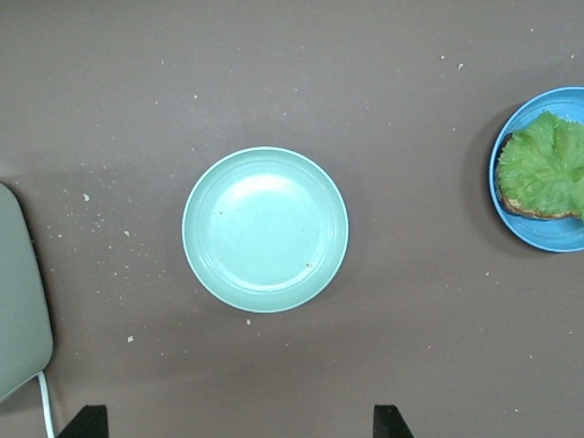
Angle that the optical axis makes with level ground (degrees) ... 85 degrees
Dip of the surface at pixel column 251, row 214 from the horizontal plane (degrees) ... 1 degree
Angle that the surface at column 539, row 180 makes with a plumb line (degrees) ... 86 degrees
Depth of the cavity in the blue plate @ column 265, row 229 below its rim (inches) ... 0.6in
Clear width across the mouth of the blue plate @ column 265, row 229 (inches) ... 7.3in
